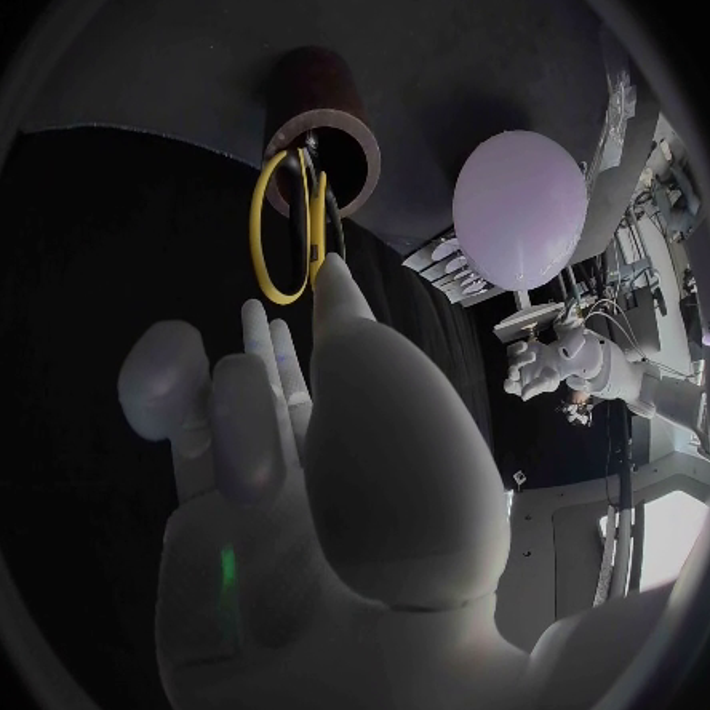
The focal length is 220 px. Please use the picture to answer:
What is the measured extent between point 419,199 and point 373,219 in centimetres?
8.3

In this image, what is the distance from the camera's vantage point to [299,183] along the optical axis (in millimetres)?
120

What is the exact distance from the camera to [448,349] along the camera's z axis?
1.518 metres

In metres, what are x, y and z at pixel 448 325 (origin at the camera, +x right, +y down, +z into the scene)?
(0.745, -0.189, 1.625)

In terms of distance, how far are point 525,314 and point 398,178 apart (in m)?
1.566

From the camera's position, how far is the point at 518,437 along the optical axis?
225.7cm

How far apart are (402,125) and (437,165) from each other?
0.082 m

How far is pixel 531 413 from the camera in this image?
2.169 meters

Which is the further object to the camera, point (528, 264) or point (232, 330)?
point (232, 330)

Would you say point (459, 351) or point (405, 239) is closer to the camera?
point (405, 239)

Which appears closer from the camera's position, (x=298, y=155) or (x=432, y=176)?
(x=298, y=155)

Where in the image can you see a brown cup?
(327, 131)

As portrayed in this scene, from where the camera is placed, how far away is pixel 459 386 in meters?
1.576

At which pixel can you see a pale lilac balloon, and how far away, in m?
(515,210), 0.175 m

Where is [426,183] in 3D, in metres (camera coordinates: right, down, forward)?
(0.111, -0.210, 0.281)

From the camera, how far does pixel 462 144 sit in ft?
0.714

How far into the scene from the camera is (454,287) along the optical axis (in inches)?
24.66

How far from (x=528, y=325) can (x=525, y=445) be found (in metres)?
1.533

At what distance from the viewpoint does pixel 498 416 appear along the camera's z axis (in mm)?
2460
